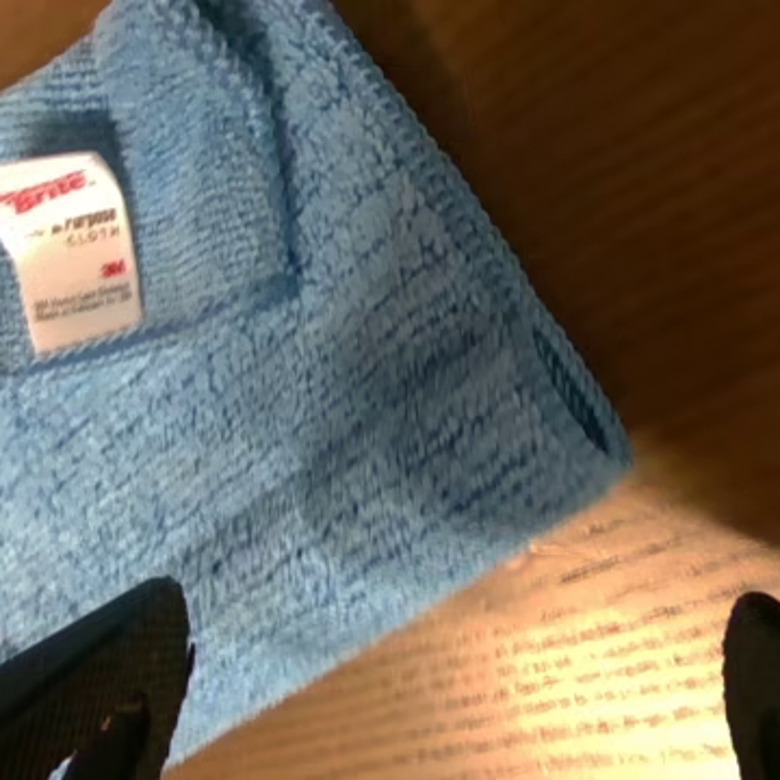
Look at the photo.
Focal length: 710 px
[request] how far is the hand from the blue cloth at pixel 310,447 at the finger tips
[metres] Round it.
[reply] 0.04 meters.
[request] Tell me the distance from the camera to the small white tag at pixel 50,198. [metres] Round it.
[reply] 0.11 meters.
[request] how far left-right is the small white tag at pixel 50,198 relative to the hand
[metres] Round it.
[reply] Left 0.06 meters.
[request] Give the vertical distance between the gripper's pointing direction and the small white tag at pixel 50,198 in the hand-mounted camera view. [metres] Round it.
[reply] Up 0.05 meters.
